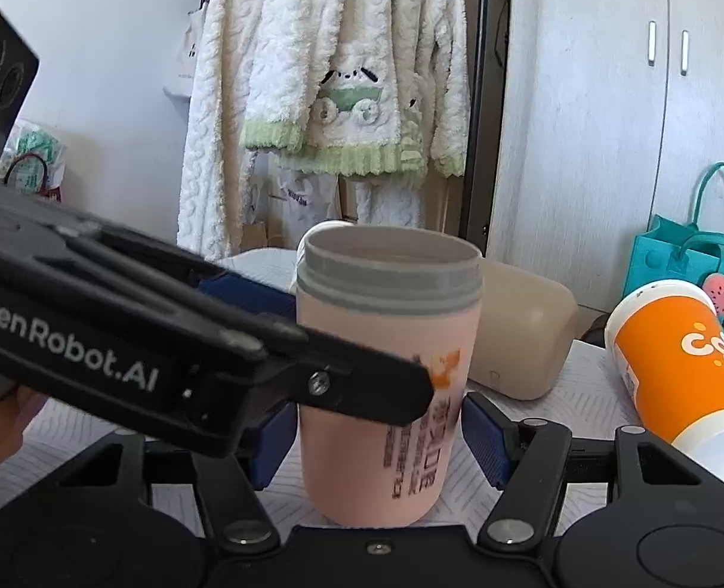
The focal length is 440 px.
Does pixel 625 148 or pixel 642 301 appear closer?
pixel 642 301

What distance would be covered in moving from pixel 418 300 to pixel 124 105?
1401 millimetres

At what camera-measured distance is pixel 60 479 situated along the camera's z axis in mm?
62

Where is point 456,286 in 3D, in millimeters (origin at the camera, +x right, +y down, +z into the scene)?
(25, -2, 115)

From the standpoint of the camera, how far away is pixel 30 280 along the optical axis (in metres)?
0.053

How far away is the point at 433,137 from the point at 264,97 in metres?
0.427

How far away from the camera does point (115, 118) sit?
1.136 meters

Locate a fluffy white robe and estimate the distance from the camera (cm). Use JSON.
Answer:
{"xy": [336, 65], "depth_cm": 69.2}

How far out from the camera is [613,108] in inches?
29.33

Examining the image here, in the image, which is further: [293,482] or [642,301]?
[642,301]

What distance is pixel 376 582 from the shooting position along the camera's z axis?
4.6cm

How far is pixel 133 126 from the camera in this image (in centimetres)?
119.7

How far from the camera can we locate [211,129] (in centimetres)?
85.5

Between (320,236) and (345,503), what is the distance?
3.79 inches

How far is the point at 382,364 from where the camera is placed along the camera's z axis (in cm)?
10.2

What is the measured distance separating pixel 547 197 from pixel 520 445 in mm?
897

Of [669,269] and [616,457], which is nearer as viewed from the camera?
[616,457]

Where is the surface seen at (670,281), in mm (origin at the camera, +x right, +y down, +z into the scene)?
(210, -10, 252)

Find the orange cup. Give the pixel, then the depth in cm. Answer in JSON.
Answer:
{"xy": [681, 375], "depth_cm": 19.0}
